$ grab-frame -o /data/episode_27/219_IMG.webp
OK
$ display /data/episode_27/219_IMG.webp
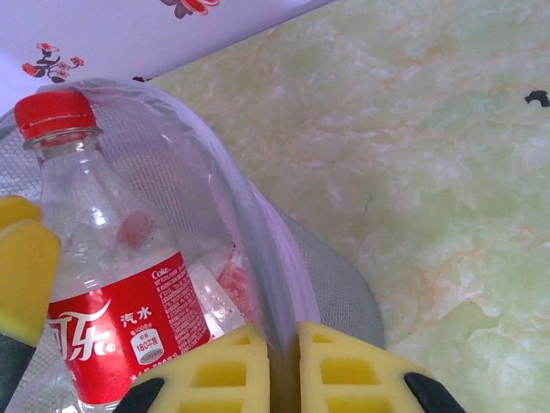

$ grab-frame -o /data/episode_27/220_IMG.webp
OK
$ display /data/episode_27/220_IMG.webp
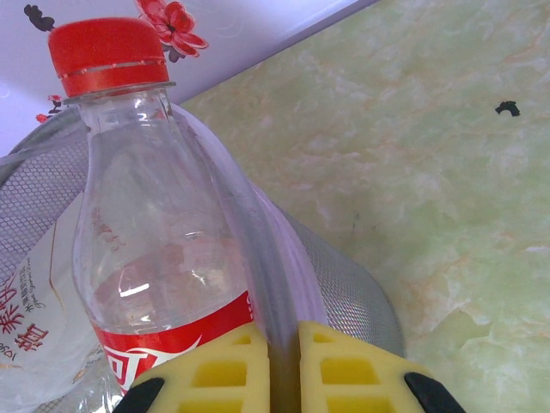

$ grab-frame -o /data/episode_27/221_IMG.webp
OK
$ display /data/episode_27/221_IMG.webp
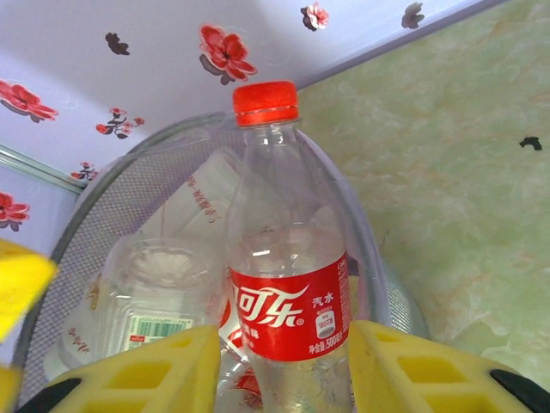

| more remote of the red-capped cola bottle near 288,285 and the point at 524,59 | point at 524,59 |
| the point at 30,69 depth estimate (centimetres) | 58.3 |
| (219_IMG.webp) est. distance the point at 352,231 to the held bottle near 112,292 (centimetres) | 27.9 |
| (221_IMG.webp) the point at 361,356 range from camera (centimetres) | 8.0 |
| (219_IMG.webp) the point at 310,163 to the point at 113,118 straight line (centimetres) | 27.2 |
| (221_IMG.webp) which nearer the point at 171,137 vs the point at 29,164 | point at 171,137 |
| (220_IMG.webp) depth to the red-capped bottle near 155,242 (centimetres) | 9.9 |
